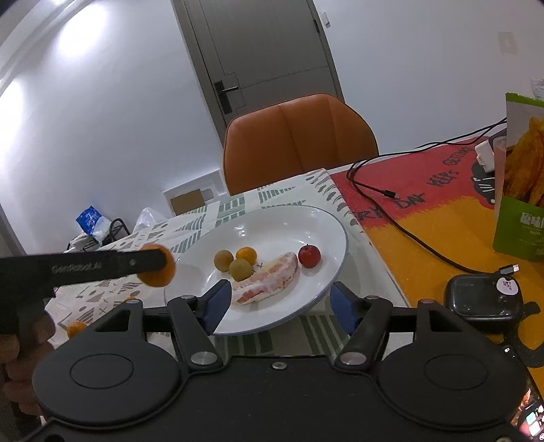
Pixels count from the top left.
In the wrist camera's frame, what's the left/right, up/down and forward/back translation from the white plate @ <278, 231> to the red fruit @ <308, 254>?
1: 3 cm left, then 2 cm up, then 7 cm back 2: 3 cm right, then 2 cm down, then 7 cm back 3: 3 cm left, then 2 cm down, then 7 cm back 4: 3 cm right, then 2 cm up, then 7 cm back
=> 2
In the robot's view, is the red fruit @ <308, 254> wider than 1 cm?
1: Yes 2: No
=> 1
